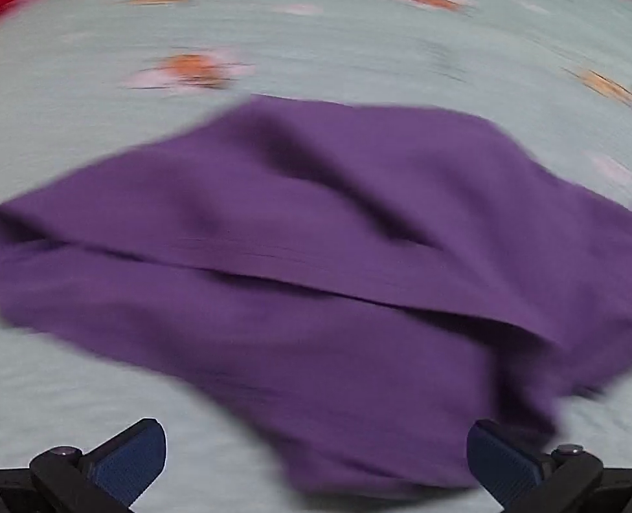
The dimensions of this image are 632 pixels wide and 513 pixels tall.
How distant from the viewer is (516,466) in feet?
0.332

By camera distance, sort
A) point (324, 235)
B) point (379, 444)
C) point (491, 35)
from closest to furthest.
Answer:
1. point (379, 444)
2. point (324, 235)
3. point (491, 35)

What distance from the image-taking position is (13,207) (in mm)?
318

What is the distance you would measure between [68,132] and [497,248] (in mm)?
406

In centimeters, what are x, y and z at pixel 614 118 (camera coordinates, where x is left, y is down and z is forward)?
(-37.9, -18.6, 51.3)

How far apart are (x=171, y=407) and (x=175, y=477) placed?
0.041m

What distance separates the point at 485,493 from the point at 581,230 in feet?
0.625

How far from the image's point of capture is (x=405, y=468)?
0.211 metres

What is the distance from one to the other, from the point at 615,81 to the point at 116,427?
0.773 meters

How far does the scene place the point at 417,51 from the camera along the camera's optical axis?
57.5cm

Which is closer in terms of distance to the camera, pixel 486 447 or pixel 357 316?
pixel 486 447

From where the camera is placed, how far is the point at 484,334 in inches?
9.11

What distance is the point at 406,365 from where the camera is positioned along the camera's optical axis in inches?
8.91

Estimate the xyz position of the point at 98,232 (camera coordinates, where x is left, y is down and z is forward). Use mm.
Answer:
(157, -20, 324)

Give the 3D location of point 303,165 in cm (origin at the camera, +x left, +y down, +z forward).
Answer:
(0.9, -6.4, 33.2)

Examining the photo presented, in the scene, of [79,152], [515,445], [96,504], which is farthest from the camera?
[79,152]

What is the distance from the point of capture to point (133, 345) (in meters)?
0.270

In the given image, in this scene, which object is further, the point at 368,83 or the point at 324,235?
the point at 368,83

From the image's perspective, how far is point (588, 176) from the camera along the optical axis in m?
0.416

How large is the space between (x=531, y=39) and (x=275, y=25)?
402 mm

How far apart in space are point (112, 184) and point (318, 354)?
8.66 inches

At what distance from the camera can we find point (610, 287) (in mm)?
279

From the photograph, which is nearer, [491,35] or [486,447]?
[486,447]
